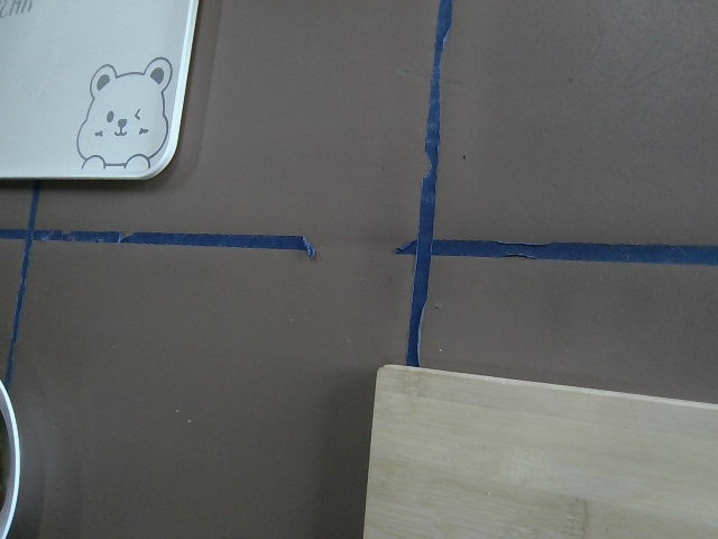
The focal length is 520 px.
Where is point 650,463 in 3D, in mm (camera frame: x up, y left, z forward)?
(-96, -142, 254)

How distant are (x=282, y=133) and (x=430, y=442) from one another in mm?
241

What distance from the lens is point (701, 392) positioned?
0.26m

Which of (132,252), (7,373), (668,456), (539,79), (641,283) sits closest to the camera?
(668,456)

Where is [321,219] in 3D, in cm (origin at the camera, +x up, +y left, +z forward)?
(3.4, 2.7, 36.4)

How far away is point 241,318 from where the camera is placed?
0.38 meters

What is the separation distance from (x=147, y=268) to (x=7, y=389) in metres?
0.20

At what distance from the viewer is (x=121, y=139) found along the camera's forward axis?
0.46 metres

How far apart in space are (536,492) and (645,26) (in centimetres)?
26.3

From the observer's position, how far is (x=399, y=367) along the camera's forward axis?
1.026ft

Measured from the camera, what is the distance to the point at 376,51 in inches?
14.25

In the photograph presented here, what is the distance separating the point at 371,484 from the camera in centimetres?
30.8

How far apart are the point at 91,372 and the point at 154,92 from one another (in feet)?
0.80

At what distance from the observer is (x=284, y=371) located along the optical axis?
36.1cm

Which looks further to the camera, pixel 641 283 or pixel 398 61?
pixel 398 61

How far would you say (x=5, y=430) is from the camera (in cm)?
45.9

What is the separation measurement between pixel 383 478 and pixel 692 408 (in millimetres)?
167

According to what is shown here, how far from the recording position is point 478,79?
328 mm

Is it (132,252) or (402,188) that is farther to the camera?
(132,252)

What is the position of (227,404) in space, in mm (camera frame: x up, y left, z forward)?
(-100, 97, 378)

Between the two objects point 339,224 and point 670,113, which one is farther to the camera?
point 339,224

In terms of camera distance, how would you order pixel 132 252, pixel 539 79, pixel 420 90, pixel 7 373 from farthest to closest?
pixel 7 373 → pixel 132 252 → pixel 420 90 → pixel 539 79

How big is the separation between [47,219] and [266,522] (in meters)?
0.35
